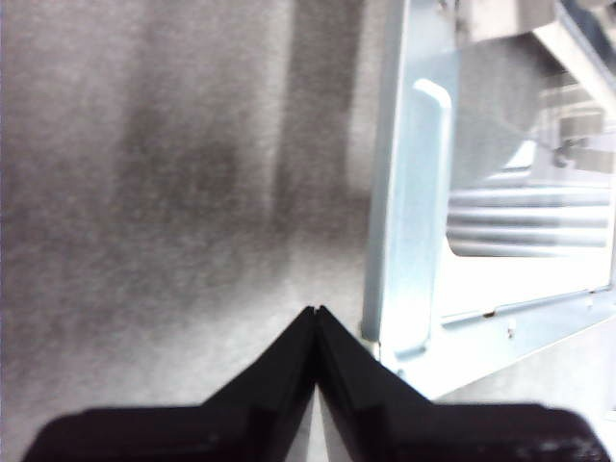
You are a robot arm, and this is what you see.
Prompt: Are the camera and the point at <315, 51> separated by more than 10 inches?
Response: No.

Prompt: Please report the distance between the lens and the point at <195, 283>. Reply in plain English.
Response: That's 5.2 inches.

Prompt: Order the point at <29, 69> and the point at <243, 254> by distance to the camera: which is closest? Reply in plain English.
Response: Should be the point at <29, 69>.

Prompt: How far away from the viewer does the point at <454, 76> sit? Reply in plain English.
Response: Roughly 7.0 inches.

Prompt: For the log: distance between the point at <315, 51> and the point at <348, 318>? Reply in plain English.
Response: Approximately 4.2 inches.

